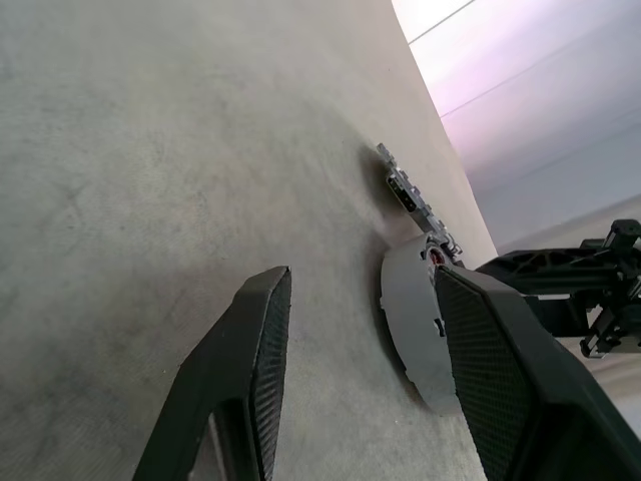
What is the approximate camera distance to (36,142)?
0.08 m

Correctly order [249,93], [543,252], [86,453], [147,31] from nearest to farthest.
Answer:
1. [86,453]
2. [147,31]
3. [249,93]
4. [543,252]

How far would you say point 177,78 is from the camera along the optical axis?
0.413 ft

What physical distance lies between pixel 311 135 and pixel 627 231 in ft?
0.57

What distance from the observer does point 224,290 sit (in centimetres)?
10.9

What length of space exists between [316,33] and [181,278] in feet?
0.74

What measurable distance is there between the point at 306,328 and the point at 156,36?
10.7 cm

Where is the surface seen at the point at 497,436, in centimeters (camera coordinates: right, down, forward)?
(3.1, 3.5, 7.0)

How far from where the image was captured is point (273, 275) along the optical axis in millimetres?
109

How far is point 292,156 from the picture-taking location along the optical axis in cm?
16.9

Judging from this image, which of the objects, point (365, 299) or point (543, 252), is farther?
point (543, 252)

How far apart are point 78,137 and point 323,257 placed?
0.306ft

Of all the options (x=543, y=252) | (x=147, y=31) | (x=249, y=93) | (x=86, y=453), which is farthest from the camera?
(x=543, y=252)

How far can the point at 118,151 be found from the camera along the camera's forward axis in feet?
0.32

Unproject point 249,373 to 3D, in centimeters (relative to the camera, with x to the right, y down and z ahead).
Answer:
(-1.2, 2.2, 6.8)

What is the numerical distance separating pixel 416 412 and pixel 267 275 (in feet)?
0.35

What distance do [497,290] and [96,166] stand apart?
0.09 metres

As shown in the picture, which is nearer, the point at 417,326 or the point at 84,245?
the point at 84,245

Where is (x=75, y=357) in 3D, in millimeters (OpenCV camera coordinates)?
(-46, 22, 73)

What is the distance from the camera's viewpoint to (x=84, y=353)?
0.07 metres

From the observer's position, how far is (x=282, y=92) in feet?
0.61

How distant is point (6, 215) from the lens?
73 mm
